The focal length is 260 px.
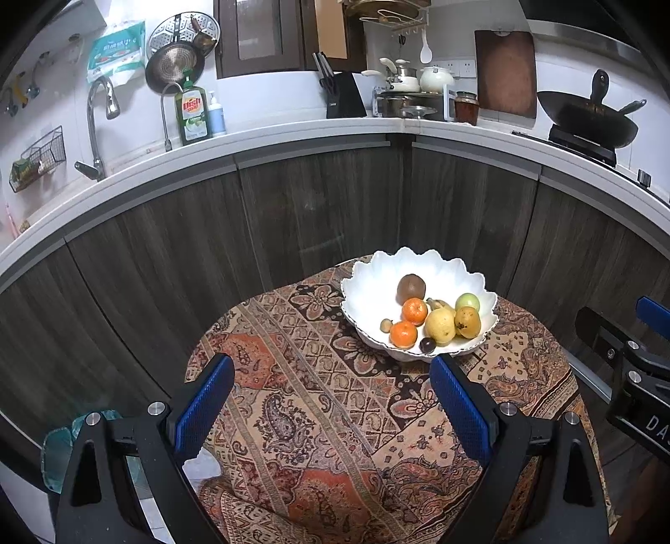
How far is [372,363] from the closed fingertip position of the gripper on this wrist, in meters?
0.288

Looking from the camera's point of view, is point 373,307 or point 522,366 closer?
point 522,366

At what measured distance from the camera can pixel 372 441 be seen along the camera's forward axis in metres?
0.287

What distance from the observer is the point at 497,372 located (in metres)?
0.343

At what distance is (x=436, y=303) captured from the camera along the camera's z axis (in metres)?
0.453

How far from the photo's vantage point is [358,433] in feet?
0.980

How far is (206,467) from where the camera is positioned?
0.247 m

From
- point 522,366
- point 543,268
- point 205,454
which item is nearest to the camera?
point 205,454

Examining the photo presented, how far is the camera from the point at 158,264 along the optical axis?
44.7 centimetres

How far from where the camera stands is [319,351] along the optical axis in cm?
42.1

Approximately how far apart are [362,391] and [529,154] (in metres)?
0.509

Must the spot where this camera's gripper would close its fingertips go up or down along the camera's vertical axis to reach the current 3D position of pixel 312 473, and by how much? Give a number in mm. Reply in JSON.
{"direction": "down", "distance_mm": 199}

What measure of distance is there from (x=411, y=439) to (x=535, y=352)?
0.941 feet

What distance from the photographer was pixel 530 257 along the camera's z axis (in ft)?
1.392

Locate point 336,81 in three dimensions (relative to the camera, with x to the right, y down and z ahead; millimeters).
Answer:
(20, -829, 821)

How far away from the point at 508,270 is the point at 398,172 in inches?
15.64

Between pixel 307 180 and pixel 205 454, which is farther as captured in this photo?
pixel 307 180

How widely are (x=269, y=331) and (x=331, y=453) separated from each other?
250mm

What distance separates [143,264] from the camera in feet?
1.396

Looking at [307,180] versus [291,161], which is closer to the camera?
[291,161]

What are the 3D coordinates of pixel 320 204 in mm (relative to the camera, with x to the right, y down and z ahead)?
(-25, -188, 592)

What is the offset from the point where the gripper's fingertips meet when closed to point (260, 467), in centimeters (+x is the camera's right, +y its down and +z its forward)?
(-9.0, 19.9, 12.9)

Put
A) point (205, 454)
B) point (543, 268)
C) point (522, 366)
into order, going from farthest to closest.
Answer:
point (543, 268), point (522, 366), point (205, 454)

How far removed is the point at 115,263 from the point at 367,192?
0.622 m

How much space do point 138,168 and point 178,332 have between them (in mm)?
392

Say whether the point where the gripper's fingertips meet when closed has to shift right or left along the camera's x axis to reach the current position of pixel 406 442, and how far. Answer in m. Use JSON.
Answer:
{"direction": "right", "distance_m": 0.099}

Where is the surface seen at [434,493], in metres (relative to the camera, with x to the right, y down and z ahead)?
(0.118, 0.239, 0.205)
